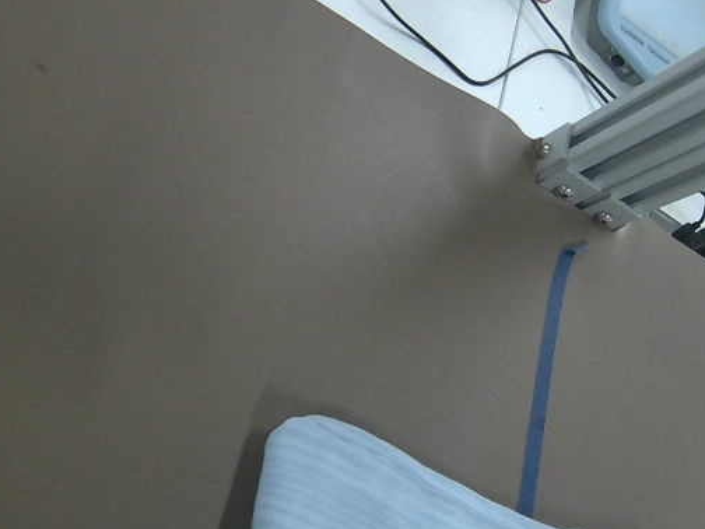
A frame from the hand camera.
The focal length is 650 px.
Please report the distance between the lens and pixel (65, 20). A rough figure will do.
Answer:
268 mm, roughly.
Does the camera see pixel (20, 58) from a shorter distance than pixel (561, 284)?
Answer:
Yes.
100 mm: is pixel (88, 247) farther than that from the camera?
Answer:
Yes.
